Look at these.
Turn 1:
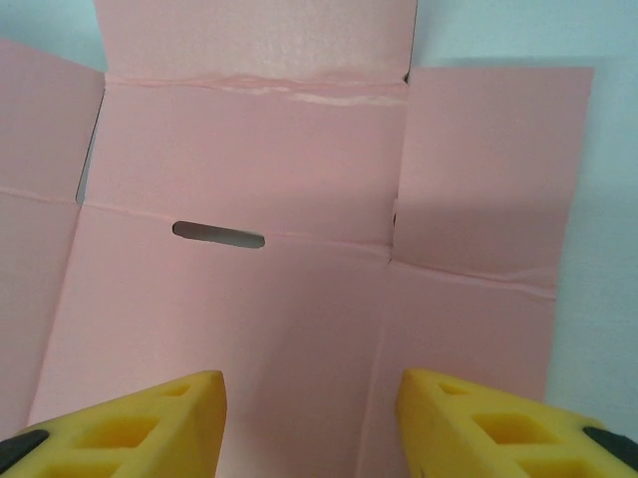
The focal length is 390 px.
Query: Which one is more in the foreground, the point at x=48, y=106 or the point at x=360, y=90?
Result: point at x=360, y=90
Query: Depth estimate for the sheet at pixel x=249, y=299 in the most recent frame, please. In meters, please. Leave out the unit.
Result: 0.104
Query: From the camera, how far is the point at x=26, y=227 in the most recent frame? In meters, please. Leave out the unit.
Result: 0.121
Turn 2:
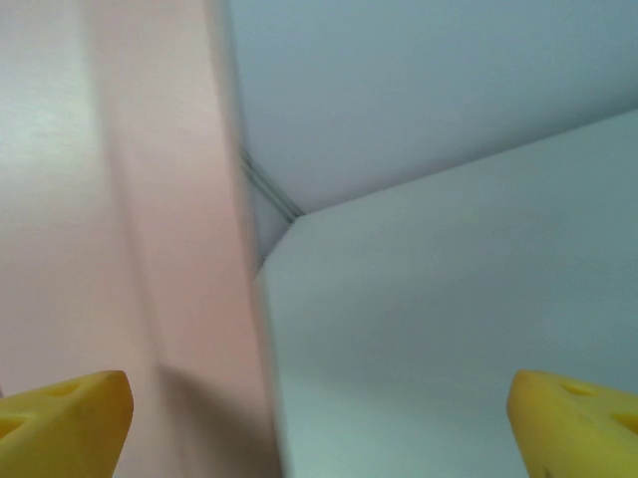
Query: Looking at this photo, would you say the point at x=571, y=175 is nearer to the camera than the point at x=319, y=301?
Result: Yep.
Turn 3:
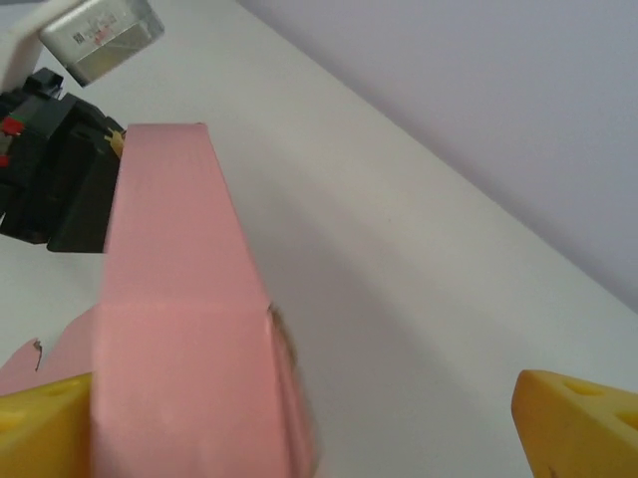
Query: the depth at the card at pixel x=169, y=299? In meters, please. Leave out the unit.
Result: 0.090
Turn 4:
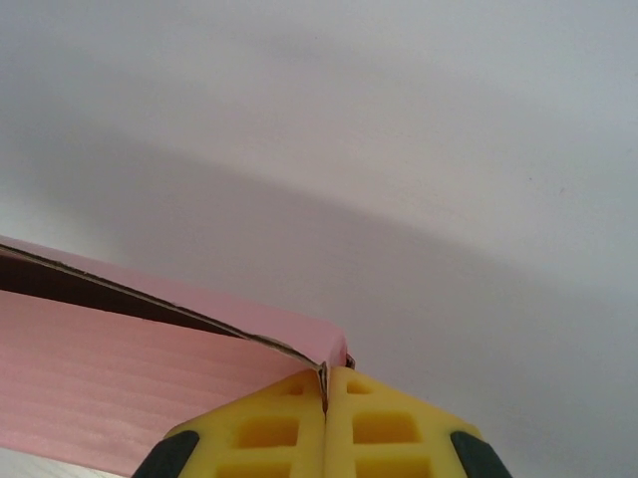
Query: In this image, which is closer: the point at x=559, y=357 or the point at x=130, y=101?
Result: point at x=559, y=357
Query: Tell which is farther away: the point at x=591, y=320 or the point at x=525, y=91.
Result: point at x=525, y=91
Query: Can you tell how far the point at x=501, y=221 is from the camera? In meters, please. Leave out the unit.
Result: 0.220
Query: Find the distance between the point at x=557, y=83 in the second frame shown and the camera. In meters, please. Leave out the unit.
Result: 0.500
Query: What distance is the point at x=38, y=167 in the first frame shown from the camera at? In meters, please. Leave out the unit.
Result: 0.123
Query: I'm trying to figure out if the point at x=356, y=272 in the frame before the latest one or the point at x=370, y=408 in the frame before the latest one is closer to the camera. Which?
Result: point at x=370, y=408 in the frame before the latest one
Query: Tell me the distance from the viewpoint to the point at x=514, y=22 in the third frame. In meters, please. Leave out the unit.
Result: 0.467
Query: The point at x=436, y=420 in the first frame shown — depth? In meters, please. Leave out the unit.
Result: 0.078
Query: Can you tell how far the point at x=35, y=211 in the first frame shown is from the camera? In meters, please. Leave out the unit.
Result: 0.122
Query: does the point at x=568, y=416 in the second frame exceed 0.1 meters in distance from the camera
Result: Nope.
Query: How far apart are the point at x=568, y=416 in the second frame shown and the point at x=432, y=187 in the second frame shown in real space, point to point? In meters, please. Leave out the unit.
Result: 0.593
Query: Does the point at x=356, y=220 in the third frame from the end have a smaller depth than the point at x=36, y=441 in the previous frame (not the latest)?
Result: Nope.
